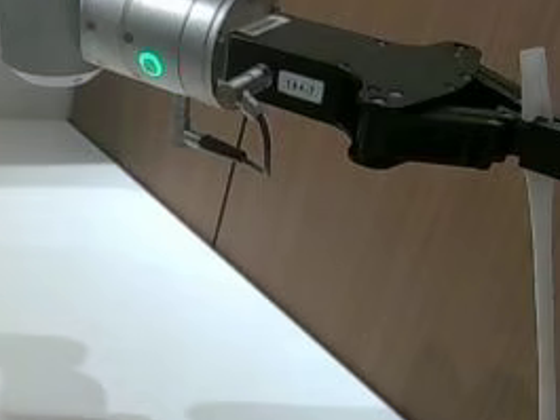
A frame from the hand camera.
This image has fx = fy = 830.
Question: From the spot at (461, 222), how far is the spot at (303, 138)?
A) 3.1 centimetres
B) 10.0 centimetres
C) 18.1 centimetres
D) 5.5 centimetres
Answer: C

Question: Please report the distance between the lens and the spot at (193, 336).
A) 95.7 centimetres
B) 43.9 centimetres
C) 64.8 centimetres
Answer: C

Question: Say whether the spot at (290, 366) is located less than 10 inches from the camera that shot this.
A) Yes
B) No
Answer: B

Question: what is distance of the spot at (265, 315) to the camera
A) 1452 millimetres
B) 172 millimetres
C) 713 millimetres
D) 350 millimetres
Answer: C

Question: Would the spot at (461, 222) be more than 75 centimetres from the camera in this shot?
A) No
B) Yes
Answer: A

